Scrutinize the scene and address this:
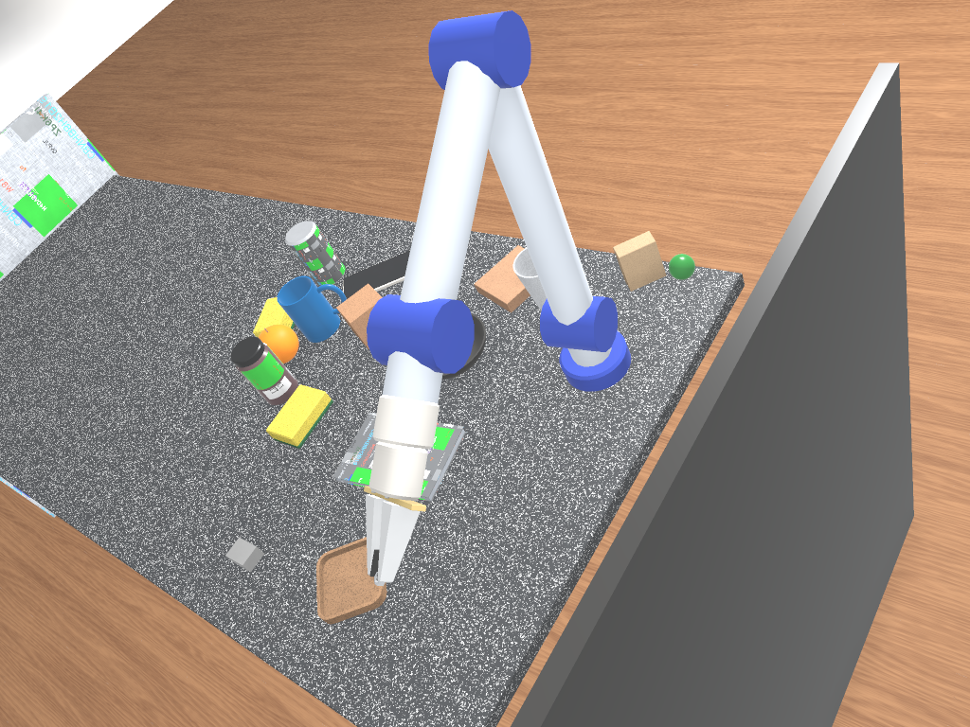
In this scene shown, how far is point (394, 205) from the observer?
2.87 metres

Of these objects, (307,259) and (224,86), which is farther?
(224,86)

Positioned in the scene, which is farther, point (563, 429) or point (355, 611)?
point (563, 429)

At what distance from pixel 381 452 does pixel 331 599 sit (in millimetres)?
387

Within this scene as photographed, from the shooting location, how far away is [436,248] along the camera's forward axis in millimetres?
864

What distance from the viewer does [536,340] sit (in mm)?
1335

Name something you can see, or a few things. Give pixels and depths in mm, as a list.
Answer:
- can [314,253]: 1580 mm
- box [639,260]: 1285 mm

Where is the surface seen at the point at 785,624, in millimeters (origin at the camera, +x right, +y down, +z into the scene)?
(364, 316, 1019)

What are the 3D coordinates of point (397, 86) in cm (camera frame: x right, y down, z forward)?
(-35.8, -113.1, 343.5)

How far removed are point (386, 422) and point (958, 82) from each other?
2.08 meters

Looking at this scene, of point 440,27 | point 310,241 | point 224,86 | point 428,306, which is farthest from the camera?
point 224,86

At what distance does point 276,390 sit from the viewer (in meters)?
1.44

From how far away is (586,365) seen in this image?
3.970ft

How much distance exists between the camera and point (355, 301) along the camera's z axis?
146.0 centimetres

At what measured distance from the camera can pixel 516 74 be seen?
90.6 centimetres

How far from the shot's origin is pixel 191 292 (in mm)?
1825

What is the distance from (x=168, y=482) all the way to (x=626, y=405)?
31.68 inches

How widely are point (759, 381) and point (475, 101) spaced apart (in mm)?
407
